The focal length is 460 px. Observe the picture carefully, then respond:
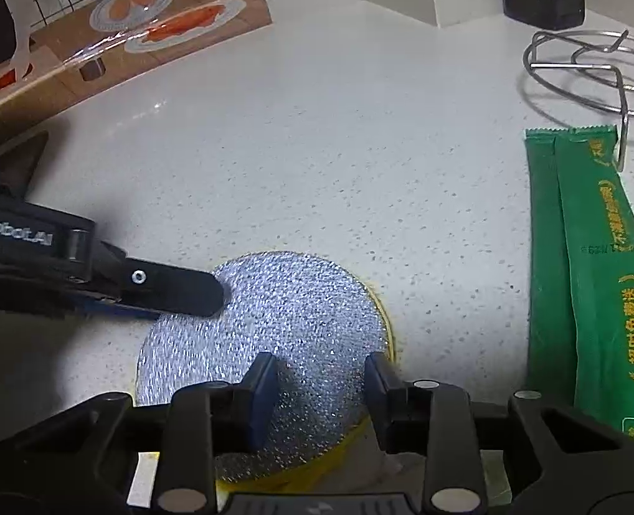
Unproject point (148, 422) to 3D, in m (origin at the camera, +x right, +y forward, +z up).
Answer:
(-0.033, 0.084, -0.033)

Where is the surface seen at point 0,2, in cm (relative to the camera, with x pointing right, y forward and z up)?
(-40.2, 42.1, 32.3)

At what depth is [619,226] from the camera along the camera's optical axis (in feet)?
0.535

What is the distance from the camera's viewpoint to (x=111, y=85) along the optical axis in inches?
21.11

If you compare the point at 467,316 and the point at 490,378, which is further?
the point at 467,316

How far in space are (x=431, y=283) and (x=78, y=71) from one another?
538 millimetres

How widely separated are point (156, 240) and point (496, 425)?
233 millimetres

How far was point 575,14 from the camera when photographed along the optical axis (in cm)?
37.5

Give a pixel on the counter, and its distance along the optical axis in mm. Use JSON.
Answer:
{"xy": [314, 144], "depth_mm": 304}

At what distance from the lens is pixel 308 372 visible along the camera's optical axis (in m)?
0.145

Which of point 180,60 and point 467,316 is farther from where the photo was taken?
point 180,60

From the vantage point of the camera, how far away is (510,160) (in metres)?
0.249

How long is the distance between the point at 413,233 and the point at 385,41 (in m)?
0.287

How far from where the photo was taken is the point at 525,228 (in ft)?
0.686

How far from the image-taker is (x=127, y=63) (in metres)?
0.527

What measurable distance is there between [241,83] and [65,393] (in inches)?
12.93

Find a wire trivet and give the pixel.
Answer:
[619,76]

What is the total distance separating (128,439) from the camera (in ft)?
0.262

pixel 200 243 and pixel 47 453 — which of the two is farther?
pixel 200 243
